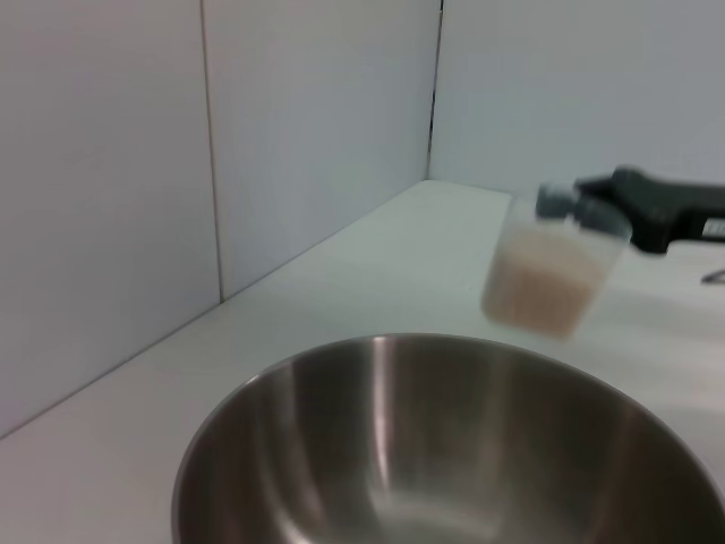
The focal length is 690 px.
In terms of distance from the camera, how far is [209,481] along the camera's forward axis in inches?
11.95

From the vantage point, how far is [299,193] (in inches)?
25.42

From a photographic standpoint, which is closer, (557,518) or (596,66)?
(557,518)

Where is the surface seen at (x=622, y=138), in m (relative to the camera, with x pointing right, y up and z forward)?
(0.289, 0.147, 0.753)

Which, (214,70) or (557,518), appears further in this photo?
(214,70)

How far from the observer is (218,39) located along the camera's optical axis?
0.50 m

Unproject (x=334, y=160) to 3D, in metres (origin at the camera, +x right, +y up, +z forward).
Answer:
(-0.020, 0.114, 0.684)

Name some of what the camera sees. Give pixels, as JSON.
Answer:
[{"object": "cup", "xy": [552, 275]}]

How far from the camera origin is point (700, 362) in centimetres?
52.5

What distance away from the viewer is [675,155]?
2.409 ft

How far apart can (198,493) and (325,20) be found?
44.6cm

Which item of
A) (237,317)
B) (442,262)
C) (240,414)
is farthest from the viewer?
(442,262)

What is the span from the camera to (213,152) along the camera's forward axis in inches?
20.92

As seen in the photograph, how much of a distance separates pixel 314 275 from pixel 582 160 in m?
0.35

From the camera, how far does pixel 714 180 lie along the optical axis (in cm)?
72.7

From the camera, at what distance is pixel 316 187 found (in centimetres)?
66.8

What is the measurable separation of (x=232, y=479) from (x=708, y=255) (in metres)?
0.57

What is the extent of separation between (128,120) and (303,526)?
27.6 centimetres
